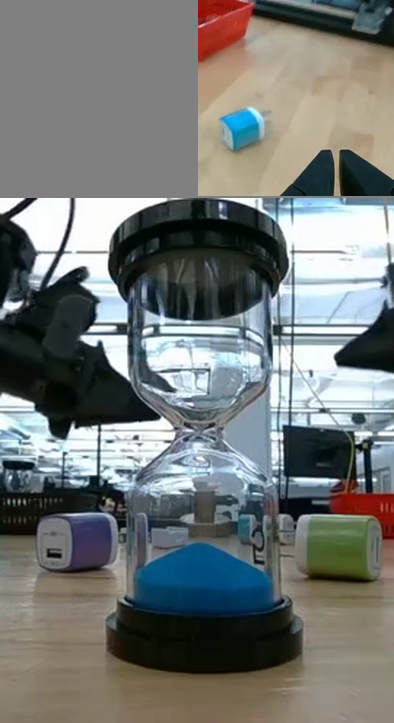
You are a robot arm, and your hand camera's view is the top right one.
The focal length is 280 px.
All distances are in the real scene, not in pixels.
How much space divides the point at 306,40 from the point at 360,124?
0.237 m

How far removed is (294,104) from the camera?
34.1 centimetres

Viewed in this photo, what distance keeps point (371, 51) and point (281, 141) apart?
298 millimetres

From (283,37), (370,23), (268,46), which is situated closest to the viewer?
(268,46)

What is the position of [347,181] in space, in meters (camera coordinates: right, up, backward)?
(0.017, -0.027, -0.087)

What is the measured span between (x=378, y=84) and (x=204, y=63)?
0.825 feet

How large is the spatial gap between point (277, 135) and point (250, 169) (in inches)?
2.09

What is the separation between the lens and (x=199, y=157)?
0.839 ft

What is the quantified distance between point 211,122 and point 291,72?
0.150m

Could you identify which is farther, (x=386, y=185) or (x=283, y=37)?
(x=283, y=37)

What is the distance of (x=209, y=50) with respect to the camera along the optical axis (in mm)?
411

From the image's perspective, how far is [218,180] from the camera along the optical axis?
236 millimetres

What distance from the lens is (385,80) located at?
0.420 m

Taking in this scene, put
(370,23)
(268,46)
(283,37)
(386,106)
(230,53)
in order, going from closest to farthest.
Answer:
(386,106), (230,53), (268,46), (283,37), (370,23)

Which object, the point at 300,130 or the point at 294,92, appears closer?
the point at 300,130

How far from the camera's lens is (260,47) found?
0.464 m

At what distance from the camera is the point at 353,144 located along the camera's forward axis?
0.956ft

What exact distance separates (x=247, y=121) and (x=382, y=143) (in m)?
0.147

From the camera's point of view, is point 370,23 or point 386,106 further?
point 370,23

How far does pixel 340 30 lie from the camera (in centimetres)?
54.6

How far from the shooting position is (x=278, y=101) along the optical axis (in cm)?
34.5

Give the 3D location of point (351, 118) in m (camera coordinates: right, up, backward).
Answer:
(0.067, -0.024, -0.331)

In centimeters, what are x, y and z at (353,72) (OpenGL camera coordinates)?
(9.0, 3.9, -42.8)
